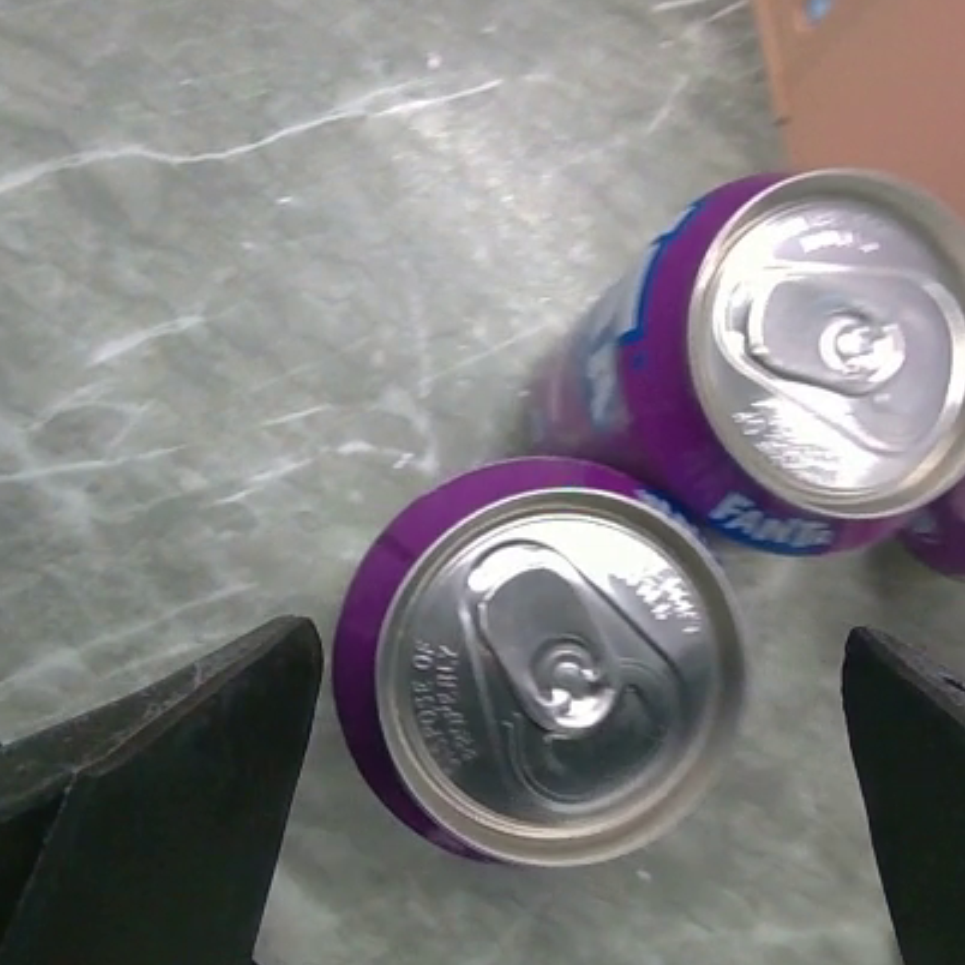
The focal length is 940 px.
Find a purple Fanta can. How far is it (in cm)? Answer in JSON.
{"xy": [795, 366], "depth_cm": 14.3}
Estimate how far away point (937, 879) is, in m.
0.11
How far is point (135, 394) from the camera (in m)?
0.23
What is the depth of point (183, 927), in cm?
9.9
